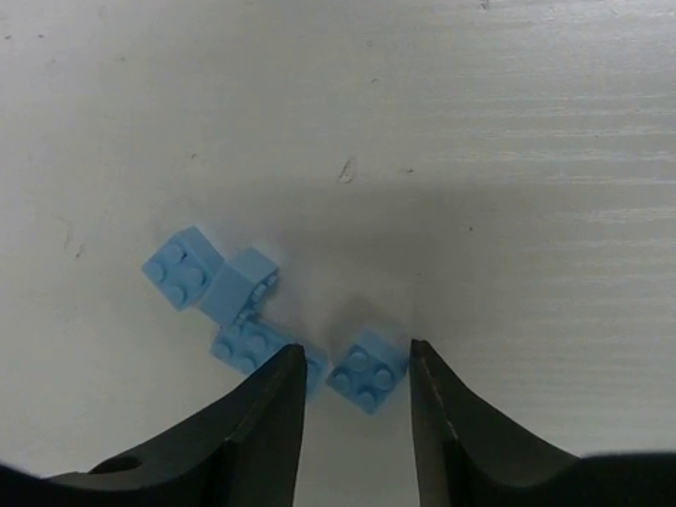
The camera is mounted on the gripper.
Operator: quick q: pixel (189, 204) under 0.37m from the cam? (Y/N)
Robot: Y.
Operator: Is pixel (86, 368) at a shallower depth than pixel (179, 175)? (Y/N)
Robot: N.
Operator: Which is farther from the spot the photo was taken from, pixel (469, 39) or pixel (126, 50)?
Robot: Pixel (126, 50).
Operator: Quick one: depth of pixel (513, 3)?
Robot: 0.125m.
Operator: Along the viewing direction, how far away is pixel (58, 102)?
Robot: 0.160m.
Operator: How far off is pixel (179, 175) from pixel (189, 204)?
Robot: 0.008m.
